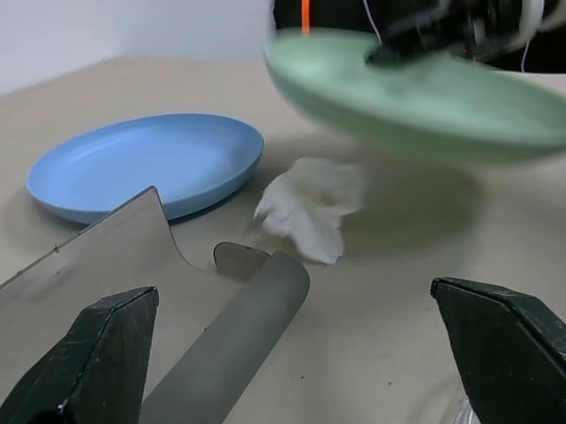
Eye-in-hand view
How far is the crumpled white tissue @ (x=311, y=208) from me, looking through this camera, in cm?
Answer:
25.6
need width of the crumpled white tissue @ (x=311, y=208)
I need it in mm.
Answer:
52
